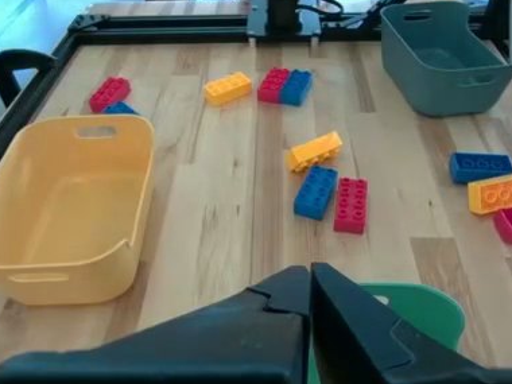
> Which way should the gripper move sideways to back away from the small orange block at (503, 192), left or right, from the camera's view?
left
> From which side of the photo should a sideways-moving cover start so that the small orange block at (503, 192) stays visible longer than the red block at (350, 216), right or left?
left
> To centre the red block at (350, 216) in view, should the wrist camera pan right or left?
right
